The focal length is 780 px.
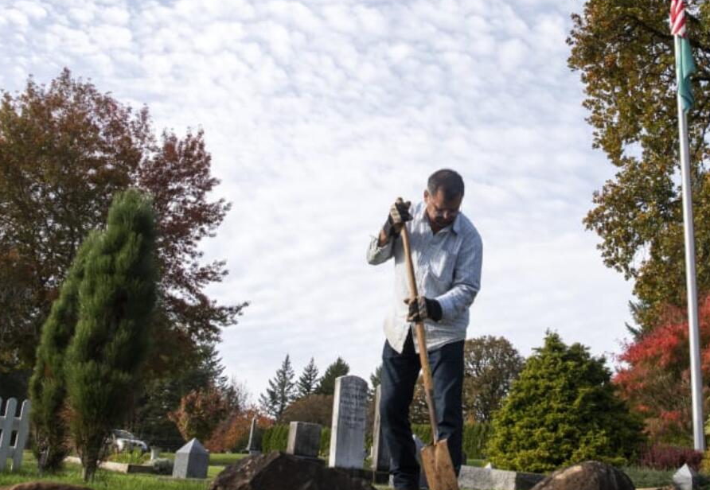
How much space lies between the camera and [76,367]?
25.9ft

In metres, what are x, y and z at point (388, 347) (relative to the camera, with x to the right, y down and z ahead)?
(0.22, 0.68, 5.23)

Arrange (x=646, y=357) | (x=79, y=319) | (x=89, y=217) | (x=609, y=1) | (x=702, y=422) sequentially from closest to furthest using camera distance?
(x=79, y=319) → (x=702, y=422) → (x=609, y=1) → (x=89, y=217) → (x=646, y=357)

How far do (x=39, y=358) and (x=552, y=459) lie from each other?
24.9 feet

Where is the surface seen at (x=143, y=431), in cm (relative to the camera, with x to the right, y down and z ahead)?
(-1146, 1011, 4316)

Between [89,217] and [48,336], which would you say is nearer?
[48,336]

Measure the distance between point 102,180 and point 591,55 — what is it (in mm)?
11444

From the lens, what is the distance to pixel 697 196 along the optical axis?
49.5 feet

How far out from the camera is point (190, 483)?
8008 millimetres

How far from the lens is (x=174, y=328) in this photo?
2007 cm

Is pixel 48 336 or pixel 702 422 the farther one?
pixel 702 422

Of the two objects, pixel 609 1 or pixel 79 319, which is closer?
pixel 79 319

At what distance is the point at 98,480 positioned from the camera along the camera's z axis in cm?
766

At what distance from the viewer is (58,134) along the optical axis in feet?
59.9

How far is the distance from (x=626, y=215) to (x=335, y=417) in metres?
7.63

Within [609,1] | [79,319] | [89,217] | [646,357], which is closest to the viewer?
[79,319]

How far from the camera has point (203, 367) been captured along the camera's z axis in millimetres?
54100

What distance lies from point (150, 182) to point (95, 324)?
12.1m

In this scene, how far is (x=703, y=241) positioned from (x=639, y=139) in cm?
268

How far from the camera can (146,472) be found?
14092 mm

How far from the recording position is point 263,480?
423 centimetres

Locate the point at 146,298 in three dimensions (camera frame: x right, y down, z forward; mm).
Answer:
(-2211, 565, 8358)

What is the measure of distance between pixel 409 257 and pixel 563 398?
326 inches
